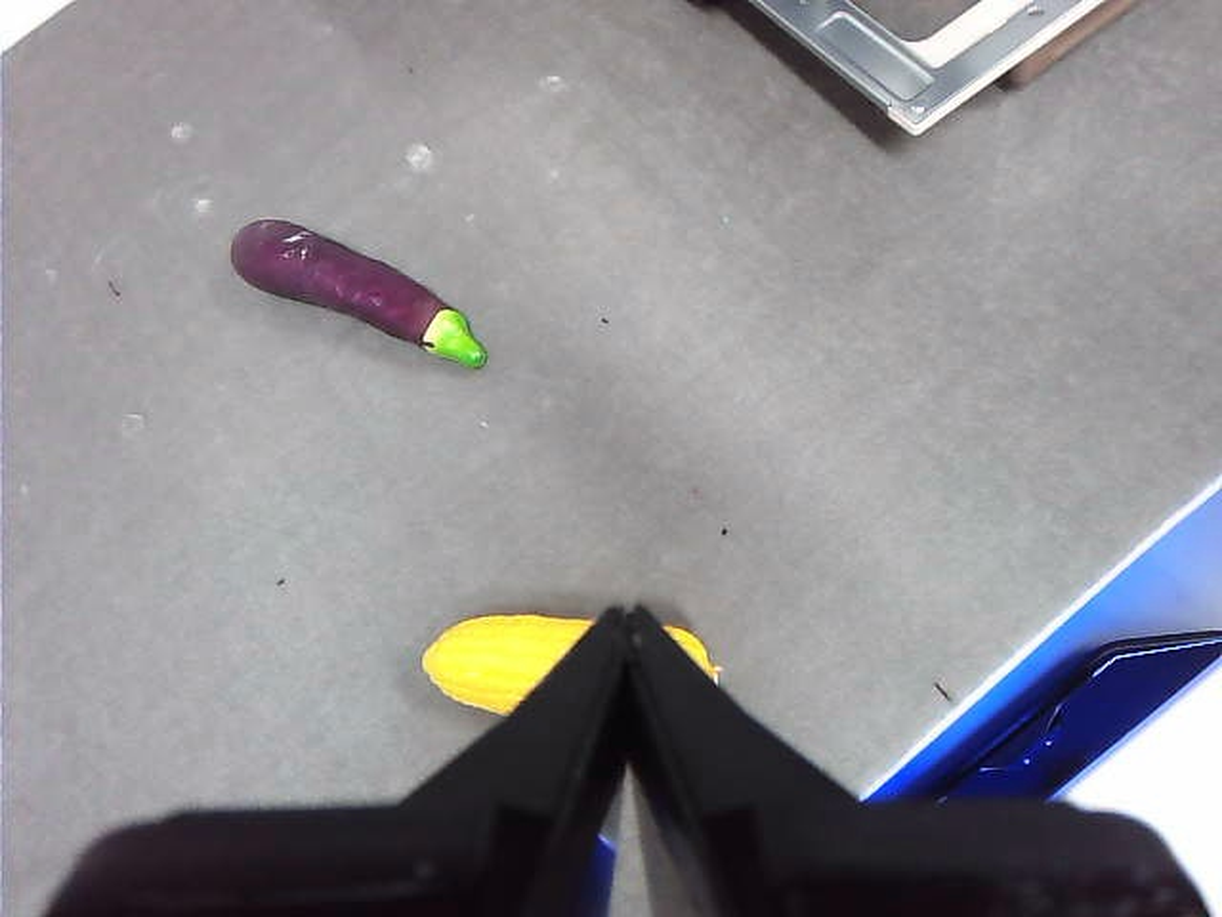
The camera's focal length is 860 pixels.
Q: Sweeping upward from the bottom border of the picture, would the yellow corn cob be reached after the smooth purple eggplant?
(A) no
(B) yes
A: (A) no
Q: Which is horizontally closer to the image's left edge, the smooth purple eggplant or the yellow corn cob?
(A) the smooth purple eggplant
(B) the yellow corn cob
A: (A) the smooth purple eggplant
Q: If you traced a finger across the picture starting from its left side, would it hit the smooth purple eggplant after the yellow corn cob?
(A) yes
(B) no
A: (B) no
